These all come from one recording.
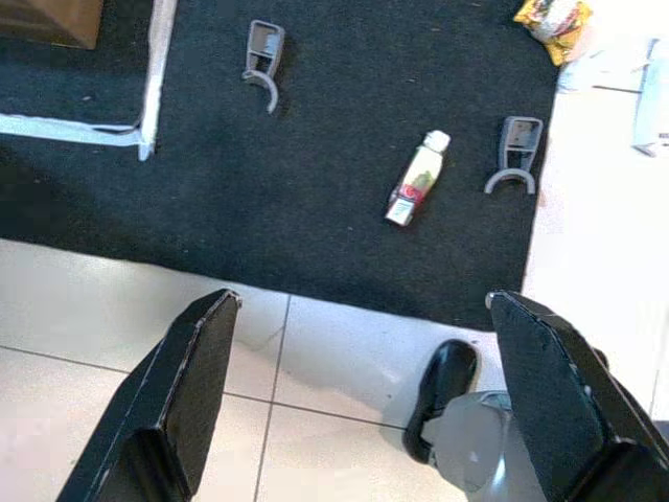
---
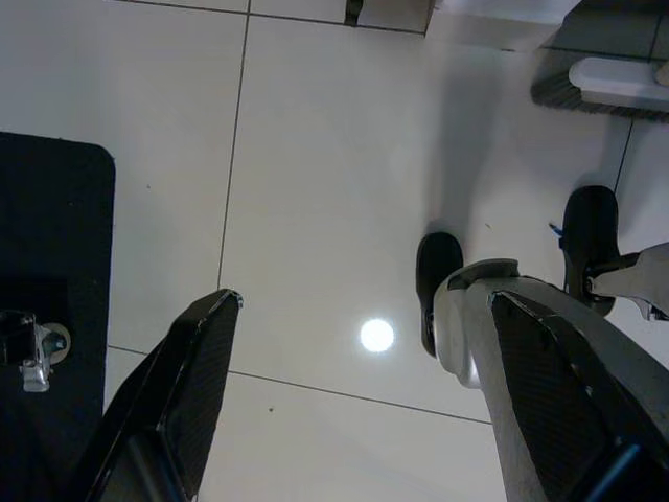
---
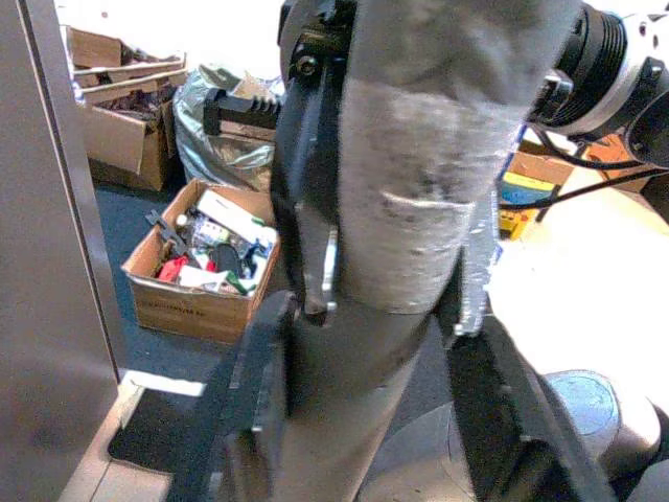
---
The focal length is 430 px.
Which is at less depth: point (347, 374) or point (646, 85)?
Point (347, 374)
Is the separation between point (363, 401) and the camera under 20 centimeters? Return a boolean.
True
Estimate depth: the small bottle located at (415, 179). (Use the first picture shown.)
64.4 centimeters
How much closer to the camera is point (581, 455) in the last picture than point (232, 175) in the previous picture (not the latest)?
57.4 centimeters
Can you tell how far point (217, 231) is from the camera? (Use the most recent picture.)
110.7 centimeters
